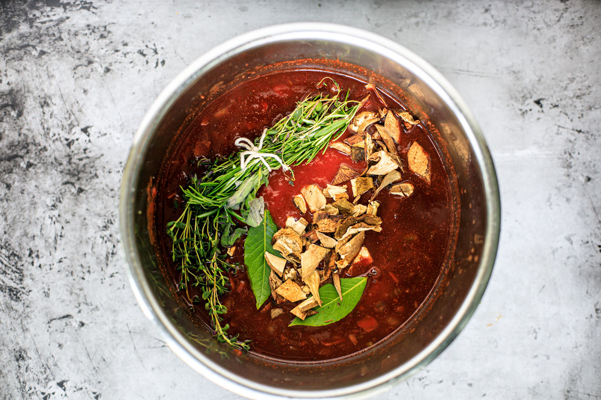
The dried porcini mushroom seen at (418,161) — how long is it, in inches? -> 1.3 inches
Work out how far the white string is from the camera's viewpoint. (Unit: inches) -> 11.6 inches
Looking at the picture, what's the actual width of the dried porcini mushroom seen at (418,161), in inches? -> 0.7 inches
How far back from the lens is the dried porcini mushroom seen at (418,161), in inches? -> 12.7 inches
